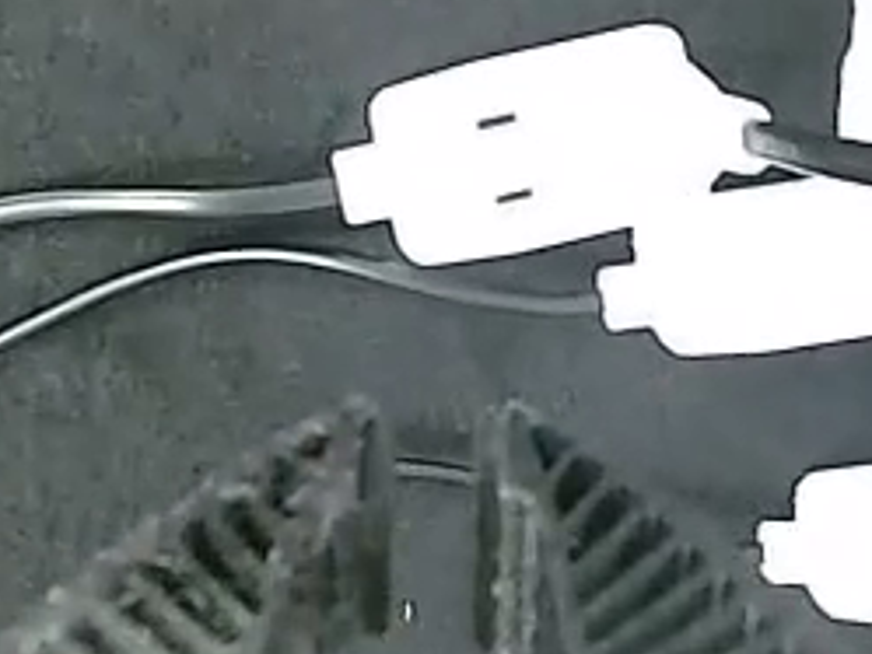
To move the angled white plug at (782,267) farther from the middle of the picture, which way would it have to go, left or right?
Right
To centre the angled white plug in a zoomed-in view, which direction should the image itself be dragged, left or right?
Left
